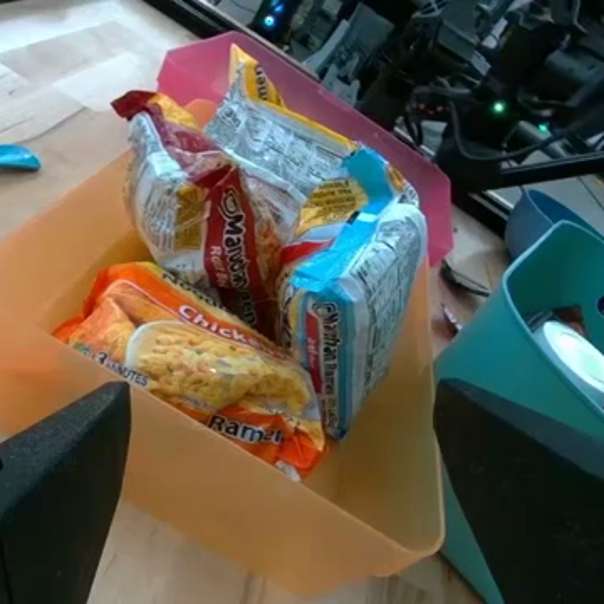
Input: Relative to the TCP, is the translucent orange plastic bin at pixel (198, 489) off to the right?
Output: No.
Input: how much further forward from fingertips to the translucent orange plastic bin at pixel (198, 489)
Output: Around 0.067m to go.
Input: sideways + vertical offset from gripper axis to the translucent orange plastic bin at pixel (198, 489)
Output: It's 0.023m to the left and 0.075m down.
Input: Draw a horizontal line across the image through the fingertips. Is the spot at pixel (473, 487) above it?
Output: No.
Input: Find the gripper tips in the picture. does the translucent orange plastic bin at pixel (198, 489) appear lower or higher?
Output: In the picture, the translucent orange plastic bin at pixel (198, 489) appears lower than the gripper tips.
